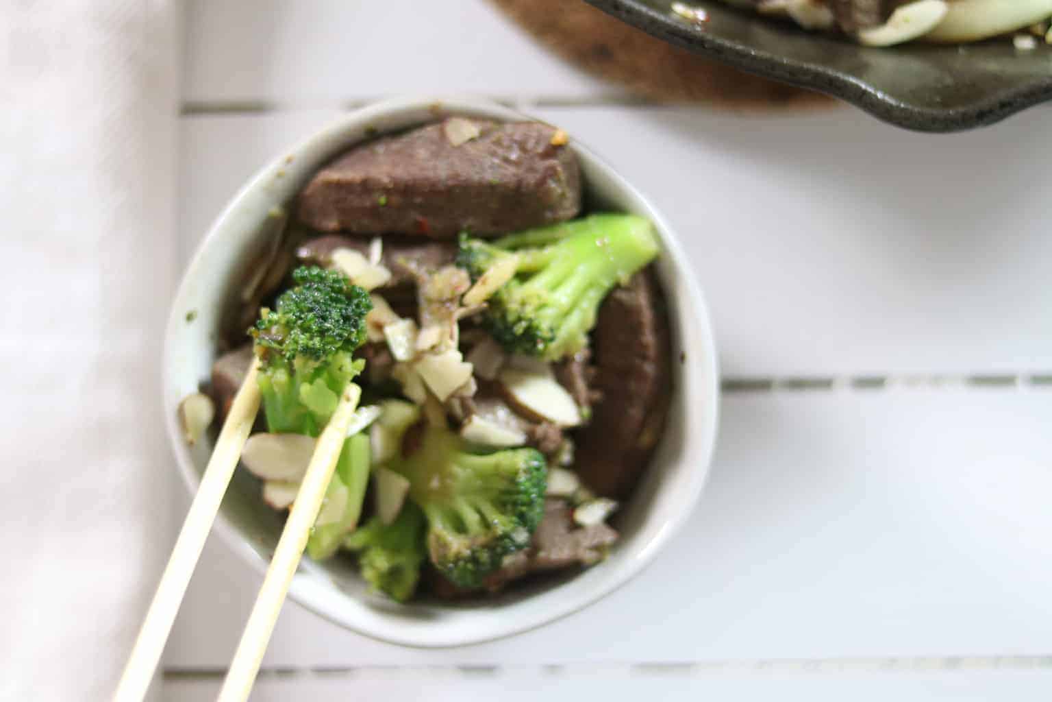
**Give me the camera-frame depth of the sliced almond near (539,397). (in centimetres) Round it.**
Maybe 26 cm.

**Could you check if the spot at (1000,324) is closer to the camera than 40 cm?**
yes

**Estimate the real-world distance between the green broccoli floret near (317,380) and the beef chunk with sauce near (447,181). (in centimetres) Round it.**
About 5 cm apart.

